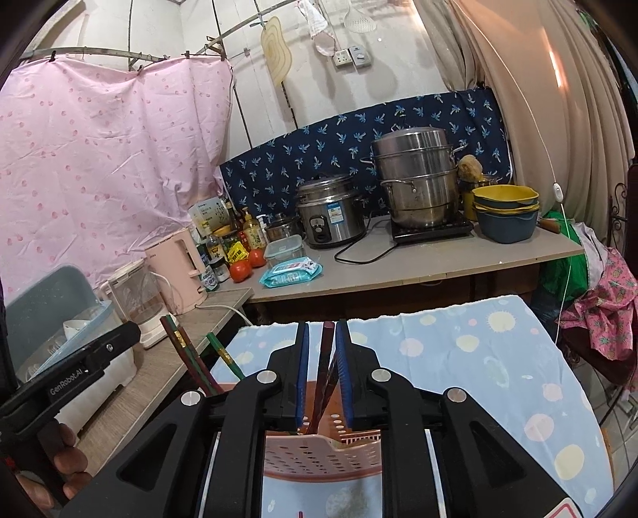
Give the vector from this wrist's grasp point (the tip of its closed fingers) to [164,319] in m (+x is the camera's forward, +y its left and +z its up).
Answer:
(0.090, 0.166, -0.018)

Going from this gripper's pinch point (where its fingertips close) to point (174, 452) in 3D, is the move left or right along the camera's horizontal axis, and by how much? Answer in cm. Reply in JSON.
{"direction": "left", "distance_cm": 3.8}

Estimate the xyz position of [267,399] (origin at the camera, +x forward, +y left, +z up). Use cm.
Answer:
(7.0, 1.7, -4.2)

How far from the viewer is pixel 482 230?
679 millimetres

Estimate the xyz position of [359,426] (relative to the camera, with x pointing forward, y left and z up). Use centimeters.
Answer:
(6.4, -1.2, -4.9)

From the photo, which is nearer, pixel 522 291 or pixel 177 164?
pixel 522 291

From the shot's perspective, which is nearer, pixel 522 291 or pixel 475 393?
pixel 475 393

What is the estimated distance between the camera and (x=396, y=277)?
2.031 ft

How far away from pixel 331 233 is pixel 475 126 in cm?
79.9

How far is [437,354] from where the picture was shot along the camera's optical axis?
37.4 centimetres

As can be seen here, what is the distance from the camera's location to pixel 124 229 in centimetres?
66.7

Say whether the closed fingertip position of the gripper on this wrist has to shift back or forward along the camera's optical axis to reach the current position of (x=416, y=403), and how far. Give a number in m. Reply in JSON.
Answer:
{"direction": "back", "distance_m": 0.067}

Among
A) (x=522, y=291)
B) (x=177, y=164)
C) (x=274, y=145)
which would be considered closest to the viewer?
(x=522, y=291)

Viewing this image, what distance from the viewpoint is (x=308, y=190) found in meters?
0.896

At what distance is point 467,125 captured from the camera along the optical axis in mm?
805

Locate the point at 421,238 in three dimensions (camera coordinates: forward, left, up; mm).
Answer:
(759, -329, 97)

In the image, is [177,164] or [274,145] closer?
[177,164]

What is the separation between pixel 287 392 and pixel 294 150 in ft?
3.880

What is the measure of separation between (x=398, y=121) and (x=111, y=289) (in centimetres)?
124.2

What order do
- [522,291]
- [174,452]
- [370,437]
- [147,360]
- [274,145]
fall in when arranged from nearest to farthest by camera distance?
[174,452] → [370,437] → [147,360] → [522,291] → [274,145]

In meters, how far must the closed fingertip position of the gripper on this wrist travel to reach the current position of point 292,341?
0.407

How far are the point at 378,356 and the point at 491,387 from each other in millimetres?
211

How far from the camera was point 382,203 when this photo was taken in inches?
44.88

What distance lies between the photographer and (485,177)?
76.5cm

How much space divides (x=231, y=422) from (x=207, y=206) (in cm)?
127.6

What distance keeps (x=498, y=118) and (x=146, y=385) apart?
1.500m

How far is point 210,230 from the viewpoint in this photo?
1.108 m
